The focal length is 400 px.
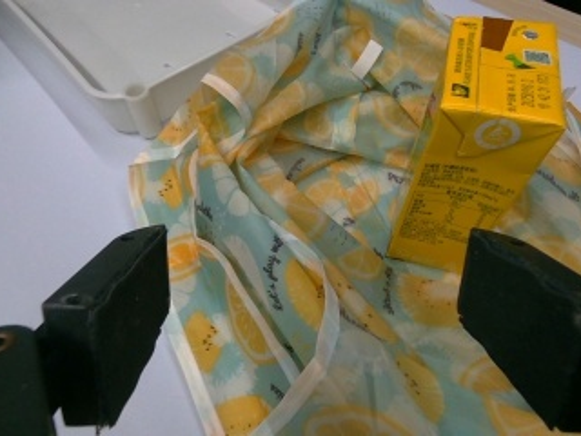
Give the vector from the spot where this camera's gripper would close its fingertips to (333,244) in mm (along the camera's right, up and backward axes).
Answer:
(16, -6, -79)

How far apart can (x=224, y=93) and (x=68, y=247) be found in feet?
0.424

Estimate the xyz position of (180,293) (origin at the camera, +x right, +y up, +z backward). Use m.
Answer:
(-0.057, -0.039, -0.204)

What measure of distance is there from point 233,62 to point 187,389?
0.168 m

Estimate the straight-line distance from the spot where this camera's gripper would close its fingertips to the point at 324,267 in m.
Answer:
0.064

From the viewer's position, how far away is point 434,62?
0.864 ft

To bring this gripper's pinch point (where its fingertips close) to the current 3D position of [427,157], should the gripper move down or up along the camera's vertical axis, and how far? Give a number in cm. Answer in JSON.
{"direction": "up", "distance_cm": 3.1}

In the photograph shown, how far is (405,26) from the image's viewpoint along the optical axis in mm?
252

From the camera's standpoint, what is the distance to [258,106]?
0.706ft

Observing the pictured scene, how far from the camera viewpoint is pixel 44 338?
0.063 m

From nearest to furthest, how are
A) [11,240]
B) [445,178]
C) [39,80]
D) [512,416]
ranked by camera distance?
1. [512,416]
2. [445,178]
3. [11,240]
4. [39,80]

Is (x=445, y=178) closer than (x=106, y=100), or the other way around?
(x=445, y=178)

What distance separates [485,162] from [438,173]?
0.058ft

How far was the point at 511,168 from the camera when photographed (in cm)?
15.1

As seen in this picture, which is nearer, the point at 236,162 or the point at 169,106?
the point at 236,162

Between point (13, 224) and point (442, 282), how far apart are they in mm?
251

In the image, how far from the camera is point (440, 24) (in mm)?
259

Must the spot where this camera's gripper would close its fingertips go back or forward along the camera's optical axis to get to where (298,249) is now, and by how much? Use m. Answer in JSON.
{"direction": "forward", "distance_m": 0.060}

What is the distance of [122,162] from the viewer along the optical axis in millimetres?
263

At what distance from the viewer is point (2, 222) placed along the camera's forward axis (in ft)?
0.779

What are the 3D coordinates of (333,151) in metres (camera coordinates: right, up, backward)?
(0.027, 0.043, -0.256)

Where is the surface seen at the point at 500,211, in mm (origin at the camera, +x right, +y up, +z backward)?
(88, 3, -170)

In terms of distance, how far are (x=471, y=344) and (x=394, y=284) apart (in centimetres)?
4.5

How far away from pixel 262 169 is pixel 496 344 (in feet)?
0.490

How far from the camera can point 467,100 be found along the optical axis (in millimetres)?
139

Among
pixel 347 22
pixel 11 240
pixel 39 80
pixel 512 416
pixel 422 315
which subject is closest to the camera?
pixel 512 416

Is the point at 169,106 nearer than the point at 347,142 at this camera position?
No
